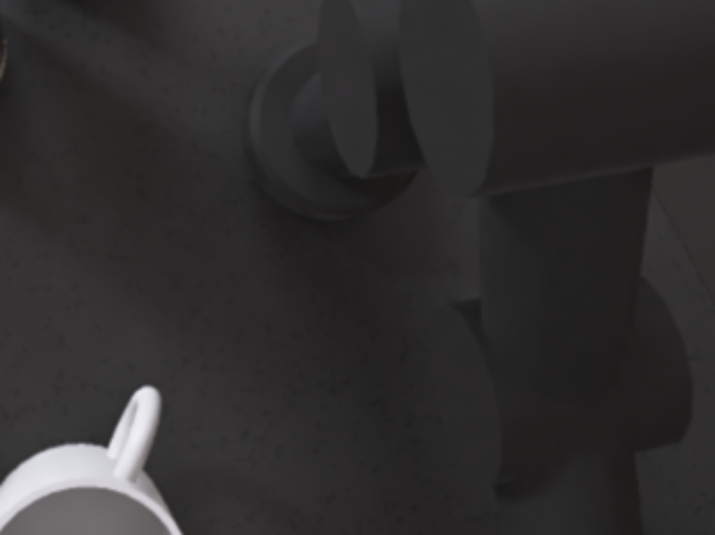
distance from camera to the spot at (337,465)? Tell me briefly. Answer: It's roughly 60.1 cm from the lens.
The spot at (102,507) is how far from the camera? Tell me briefly. Answer: Close to 56.7 cm.
depth from camera for the spot at (277,40)
Tell me briefly. Answer: 59.6 cm from the camera.
Need depth of the spot at (166,455) from the camera. Tell me briefly. Answer: Depth: 57.9 cm.
Does the spot at (424,418) appear deeper in the image than the spot at (618,505)? Yes or no? Answer: Yes.
depth from camera for the spot at (193,300)
Tell me briefly. Answer: 58.3 cm or so.
distance from the spot at (424,418) to the spot at (277,40)? Tell me briefly. Answer: I get 20.5 cm.
what's the real distance the spot at (337,465) to the spot at (618,505)
Tell me briefly. Answer: ~18.5 cm
